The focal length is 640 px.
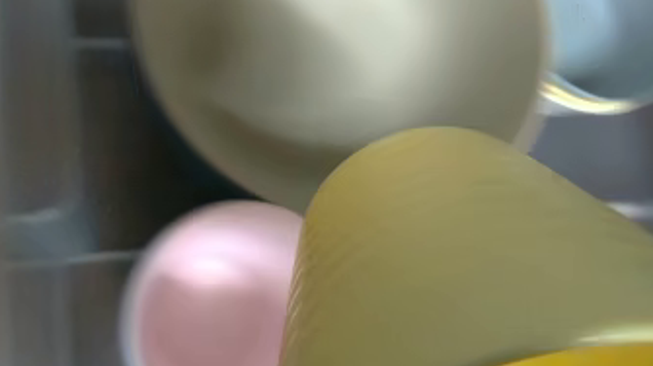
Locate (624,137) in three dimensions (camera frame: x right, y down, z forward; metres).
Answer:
(0.184, -0.028, 0.415)

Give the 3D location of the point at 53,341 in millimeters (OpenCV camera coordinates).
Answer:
(-123, 72, 272)

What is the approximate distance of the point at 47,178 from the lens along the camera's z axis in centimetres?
19.8

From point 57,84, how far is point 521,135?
6.88 inches

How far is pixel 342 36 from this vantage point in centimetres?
32.2

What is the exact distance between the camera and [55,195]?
20.0 centimetres

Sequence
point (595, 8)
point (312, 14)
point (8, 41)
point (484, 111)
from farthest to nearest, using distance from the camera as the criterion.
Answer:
point (595, 8) → point (312, 14) → point (484, 111) → point (8, 41)

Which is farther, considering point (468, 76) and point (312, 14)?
point (312, 14)

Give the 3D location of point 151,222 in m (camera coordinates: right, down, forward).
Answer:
(-0.085, 0.019, 0.298)

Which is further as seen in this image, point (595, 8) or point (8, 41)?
point (595, 8)

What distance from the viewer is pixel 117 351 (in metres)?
0.282

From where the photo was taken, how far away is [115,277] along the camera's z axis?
0.943ft

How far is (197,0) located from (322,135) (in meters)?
0.086

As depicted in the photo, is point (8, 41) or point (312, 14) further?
point (312, 14)

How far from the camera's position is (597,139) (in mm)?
406

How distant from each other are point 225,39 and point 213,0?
0.019 m

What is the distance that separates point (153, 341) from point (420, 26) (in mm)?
192

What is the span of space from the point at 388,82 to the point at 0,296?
209 mm

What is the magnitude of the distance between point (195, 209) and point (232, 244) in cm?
5.5

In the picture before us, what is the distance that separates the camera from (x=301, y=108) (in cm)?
31.3

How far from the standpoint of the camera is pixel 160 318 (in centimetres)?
25.9

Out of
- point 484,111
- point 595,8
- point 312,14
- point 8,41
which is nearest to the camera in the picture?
point 8,41

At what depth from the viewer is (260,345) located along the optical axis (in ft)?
0.915
